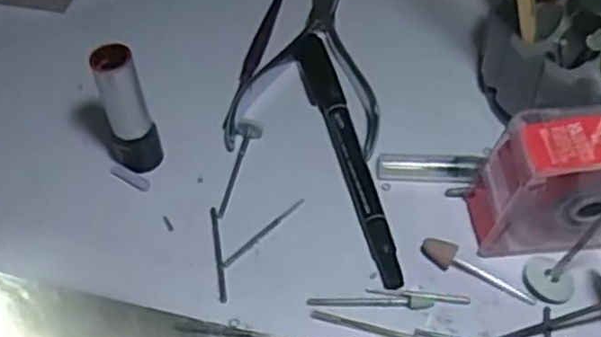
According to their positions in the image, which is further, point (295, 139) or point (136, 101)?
point (295, 139)

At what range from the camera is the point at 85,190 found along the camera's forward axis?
0.31m

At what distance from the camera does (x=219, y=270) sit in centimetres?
28.0

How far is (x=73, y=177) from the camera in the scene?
31.4 centimetres

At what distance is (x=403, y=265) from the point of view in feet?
0.90

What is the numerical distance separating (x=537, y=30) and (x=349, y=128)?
87 millimetres

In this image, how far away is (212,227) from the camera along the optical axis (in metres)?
0.29

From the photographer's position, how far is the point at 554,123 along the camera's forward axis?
9.92 inches

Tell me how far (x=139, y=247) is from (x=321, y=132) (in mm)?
93

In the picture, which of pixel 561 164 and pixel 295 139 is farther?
pixel 295 139

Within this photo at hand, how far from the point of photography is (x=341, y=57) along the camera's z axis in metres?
0.34

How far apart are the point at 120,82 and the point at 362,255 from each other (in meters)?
0.12

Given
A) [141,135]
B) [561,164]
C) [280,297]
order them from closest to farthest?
1. [561,164]
2. [280,297]
3. [141,135]

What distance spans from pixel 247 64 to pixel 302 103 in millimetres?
36

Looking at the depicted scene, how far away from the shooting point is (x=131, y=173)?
1.020 feet

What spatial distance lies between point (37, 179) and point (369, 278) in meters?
0.15

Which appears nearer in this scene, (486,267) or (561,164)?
(561,164)

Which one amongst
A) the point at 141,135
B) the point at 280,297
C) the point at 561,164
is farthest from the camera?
the point at 141,135

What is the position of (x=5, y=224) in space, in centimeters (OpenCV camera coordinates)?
(-12.1, 2.3, 29.9)

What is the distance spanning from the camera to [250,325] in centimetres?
26.5

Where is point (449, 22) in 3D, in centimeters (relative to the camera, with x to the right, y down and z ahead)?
(8.0, -7.8, 38.6)

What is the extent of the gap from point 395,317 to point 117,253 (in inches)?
4.38

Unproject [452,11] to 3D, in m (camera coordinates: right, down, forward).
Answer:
(0.082, -0.085, 0.389)
